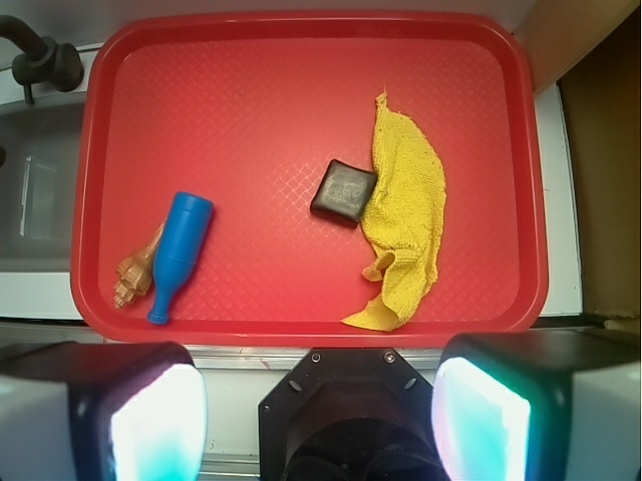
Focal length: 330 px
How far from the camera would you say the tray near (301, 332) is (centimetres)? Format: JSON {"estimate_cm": 28.6}
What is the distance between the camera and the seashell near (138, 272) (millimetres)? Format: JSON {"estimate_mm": 287}
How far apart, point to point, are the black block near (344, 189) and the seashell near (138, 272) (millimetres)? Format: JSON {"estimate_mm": 195}
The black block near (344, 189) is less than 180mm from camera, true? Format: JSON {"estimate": false}
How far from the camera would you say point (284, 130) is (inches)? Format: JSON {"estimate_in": 12.3}
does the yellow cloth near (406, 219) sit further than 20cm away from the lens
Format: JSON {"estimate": true}
